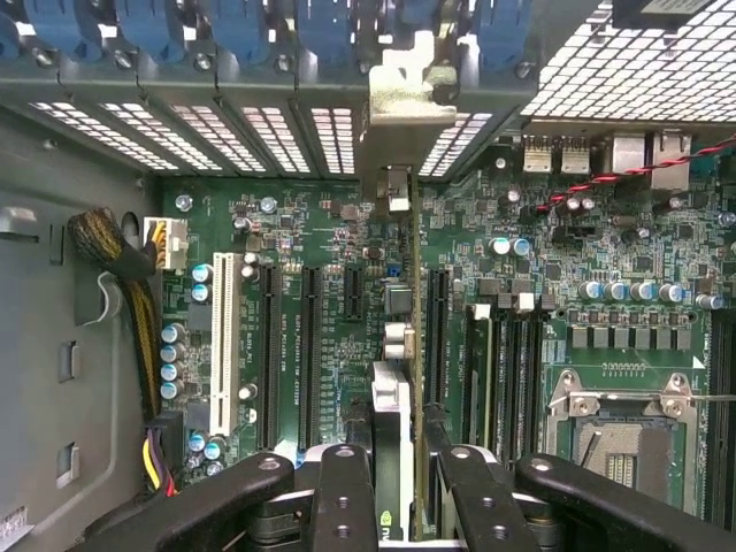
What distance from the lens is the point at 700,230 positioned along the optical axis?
22.6 centimetres

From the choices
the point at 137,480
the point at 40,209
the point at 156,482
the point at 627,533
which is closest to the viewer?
the point at 627,533

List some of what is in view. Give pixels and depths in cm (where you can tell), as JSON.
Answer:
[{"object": "processor socket", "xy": [627, 426], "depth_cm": 22.3}, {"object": "white connector", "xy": [224, 344], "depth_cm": 21.1}, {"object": "green motherboard", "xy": [334, 242], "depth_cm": 22.3}, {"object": "gpu", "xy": [395, 344]}]

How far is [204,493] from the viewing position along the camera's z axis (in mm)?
88

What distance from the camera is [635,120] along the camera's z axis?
0.620 ft

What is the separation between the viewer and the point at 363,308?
0.733 ft

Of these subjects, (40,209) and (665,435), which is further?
(665,435)

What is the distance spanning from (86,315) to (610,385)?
0.783 feet

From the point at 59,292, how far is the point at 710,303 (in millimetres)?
283

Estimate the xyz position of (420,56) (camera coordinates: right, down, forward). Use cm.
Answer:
(1.4, -5.7, 11.5)

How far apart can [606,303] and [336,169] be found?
148 mm

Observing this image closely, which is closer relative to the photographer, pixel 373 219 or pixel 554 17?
pixel 554 17

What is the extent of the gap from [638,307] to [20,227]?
10.25 inches

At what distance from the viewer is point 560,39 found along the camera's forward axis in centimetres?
12.7

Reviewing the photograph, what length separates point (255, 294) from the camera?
0.222 metres

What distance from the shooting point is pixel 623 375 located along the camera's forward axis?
225 millimetres

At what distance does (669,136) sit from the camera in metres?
0.195

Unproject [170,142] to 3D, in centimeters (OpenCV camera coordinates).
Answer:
(-7.2, -5.2, 16.6)
